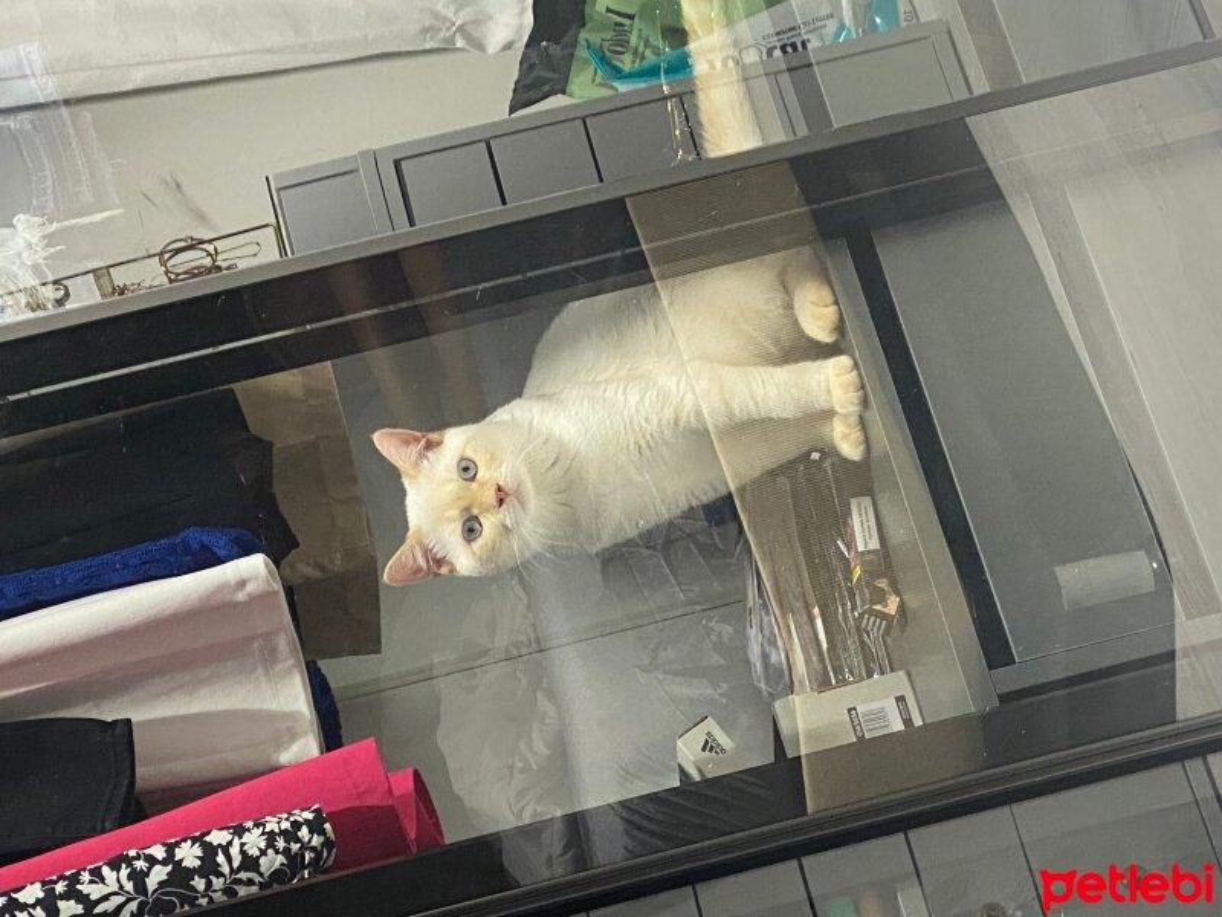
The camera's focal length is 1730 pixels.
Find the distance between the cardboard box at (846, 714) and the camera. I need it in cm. I'd say 135.5 centimeters.
